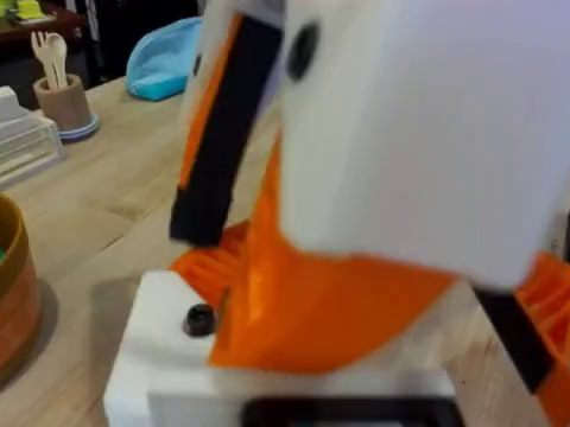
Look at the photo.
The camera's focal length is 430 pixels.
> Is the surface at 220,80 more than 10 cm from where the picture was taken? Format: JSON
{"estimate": true}
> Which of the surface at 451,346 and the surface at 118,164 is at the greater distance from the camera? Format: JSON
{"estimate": "surface at 118,164"}
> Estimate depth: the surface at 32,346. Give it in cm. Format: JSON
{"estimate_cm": 31}
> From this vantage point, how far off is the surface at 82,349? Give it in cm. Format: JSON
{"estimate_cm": 32}
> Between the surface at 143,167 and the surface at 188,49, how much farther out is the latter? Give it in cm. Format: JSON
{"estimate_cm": 18}
